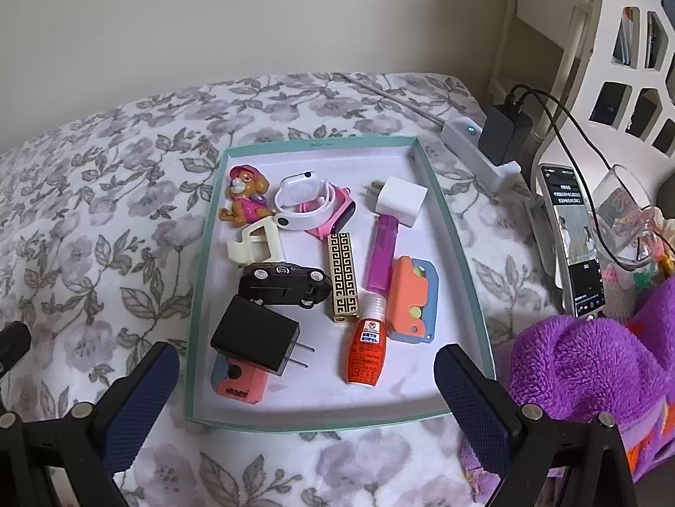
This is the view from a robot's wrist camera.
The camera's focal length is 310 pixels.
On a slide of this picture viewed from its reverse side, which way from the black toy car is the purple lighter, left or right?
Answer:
left
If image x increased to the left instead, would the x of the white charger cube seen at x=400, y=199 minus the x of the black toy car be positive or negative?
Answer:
negative
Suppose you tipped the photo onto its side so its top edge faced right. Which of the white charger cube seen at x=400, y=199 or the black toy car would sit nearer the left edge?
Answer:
the black toy car
